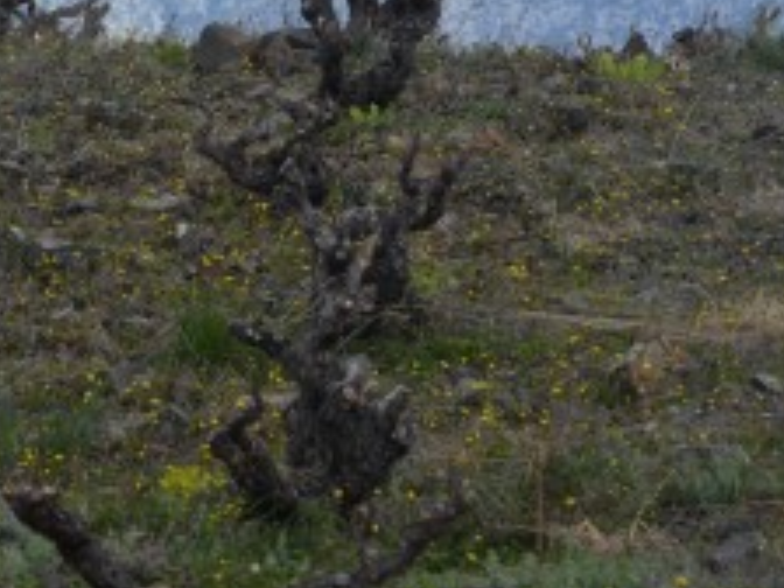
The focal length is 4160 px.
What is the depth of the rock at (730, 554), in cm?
1360.9
